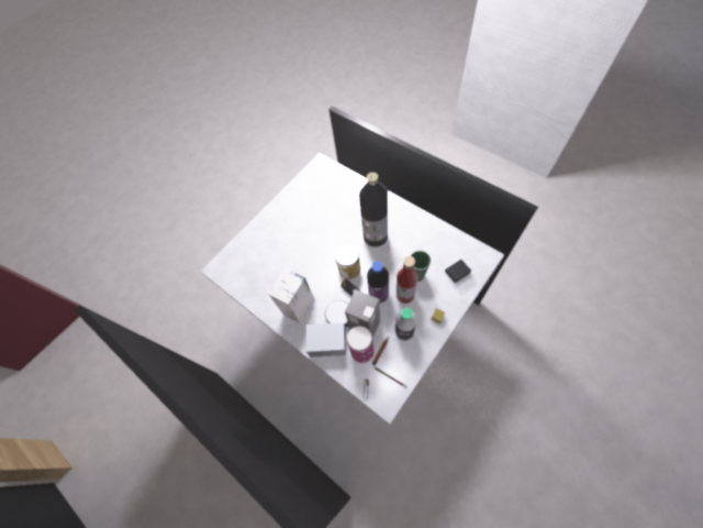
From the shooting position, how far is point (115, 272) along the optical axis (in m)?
2.11

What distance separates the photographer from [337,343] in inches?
42.18

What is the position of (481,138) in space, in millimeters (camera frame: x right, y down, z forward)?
(774, -748, 2235)

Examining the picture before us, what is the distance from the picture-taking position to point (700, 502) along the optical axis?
1.42m

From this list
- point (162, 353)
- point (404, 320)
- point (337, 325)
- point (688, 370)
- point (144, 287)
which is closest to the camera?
point (404, 320)

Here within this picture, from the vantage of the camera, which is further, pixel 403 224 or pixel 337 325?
pixel 403 224

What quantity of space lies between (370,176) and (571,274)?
4.535 ft

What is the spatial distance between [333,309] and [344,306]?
0.115ft

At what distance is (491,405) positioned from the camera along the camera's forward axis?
1.64 metres

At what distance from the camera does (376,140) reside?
4.504ft

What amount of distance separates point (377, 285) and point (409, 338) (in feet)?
0.62

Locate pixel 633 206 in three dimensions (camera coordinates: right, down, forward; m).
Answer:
(1.520, -0.311, 2.027)

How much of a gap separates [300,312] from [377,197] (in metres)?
0.41

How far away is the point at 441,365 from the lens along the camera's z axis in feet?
5.68

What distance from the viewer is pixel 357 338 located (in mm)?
993

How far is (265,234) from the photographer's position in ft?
4.41

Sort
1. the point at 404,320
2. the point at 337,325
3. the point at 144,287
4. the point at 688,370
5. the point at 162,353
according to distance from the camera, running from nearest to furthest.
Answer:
the point at 404,320
the point at 337,325
the point at 162,353
the point at 688,370
the point at 144,287

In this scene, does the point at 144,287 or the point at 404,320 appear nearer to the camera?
the point at 404,320

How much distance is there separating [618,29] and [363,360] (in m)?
1.57

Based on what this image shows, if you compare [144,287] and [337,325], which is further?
[144,287]

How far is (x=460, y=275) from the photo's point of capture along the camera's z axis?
1.19 metres

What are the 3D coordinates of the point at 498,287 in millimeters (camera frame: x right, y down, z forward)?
(734, 118, 1881)

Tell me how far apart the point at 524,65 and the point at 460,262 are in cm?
116.7
